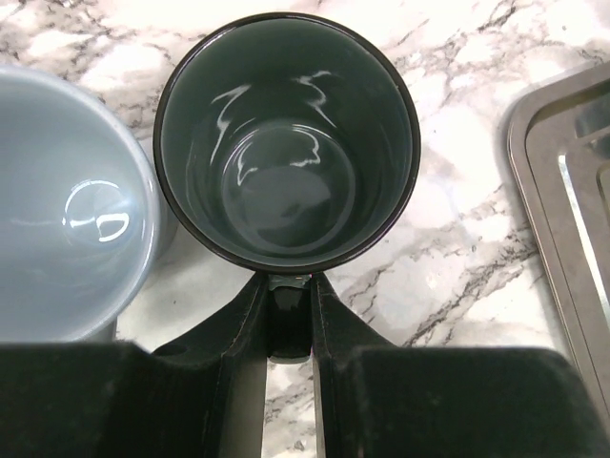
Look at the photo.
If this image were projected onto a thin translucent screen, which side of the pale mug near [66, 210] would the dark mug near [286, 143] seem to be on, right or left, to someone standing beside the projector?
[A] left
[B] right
[B]
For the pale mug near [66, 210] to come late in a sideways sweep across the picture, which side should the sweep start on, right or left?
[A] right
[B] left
[A]
